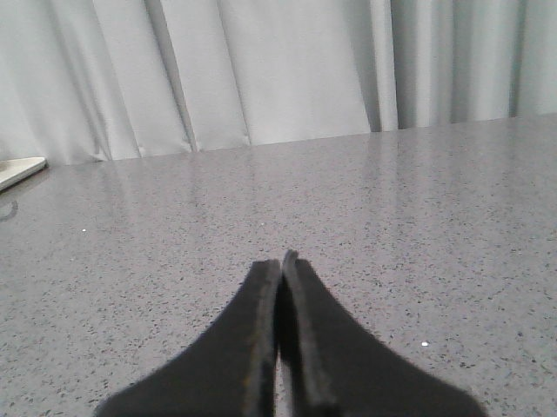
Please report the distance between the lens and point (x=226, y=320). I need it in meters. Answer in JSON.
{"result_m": 0.085}
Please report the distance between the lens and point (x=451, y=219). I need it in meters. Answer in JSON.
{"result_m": 0.365}
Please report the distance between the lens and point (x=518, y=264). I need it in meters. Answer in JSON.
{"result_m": 0.291}
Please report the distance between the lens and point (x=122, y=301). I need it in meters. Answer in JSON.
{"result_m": 0.305}
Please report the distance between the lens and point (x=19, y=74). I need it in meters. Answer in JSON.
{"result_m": 0.671}
